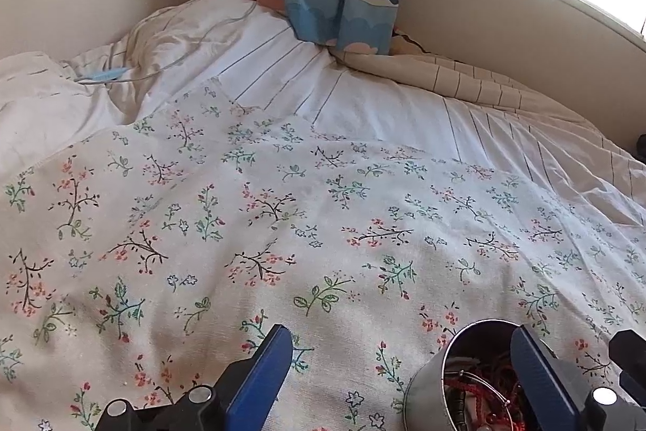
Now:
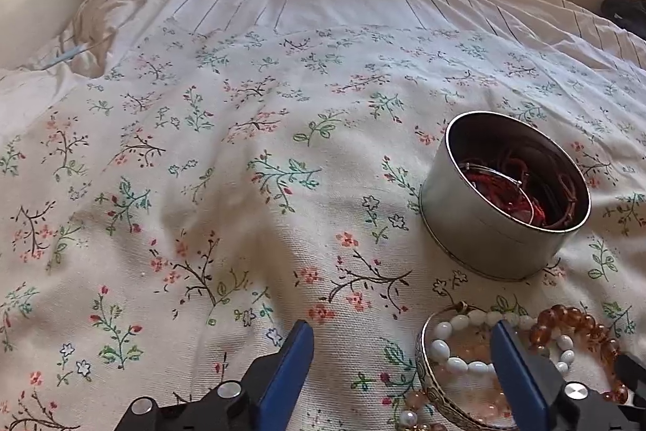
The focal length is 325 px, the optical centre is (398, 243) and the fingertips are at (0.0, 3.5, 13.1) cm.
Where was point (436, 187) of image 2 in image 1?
[424, 392]
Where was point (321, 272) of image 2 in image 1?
out of view
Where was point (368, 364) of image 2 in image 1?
out of view
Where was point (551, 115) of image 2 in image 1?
[564, 303]
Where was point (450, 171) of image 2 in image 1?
[438, 386]
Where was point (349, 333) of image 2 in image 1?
out of view
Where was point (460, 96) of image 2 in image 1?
[476, 271]
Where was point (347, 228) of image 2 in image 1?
[325, 424]
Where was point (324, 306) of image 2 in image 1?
out of view
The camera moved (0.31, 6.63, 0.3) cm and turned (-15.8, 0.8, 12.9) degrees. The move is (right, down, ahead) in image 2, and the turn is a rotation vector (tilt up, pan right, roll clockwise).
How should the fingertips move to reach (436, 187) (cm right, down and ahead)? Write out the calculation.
Same point in image 1: (424, 392)
Lens distortion: too large to triangulate
Depth ≈ 17.8 cm
Right of the camera = (x - centre x) · depth / focal length = (436 - 398) · 17.8 / 325 = 2.1 cm
Down from the camera = (y - centre y) · depth / focal length = (187 - 243) · 17.8 / 325 = -3.1 cm
From the fingertips = (right, down, depth) - fingertips = (2.1, -3.1, 17.8) - (0.0, 3.5, 13.1) = (2.1, -6.6, 4.7) cm
Would closing now pinch that exact spot? no
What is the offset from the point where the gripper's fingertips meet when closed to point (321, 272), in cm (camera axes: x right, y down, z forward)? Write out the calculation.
Same point in image 1: out of view, so can't triangulate
Depth ≈ 14.4 cm
Right of the camera = (x - centre x) · depth / focal length = (321 - 398) · 14.4 / 325 = -3.4 cm
Down from the camera = (y - centre y) · depth / focal length = (272 - 243) · 14.4 / 325 = 1.3 cm
From the fingertips = (right, down, depth) - fingertips = (-3.4, 1.3, 14.4) - (0.0, 3.5, 13.1) = (-3.4, -2.2, 1.3) cm
Would closing now pinch that exact spot? no
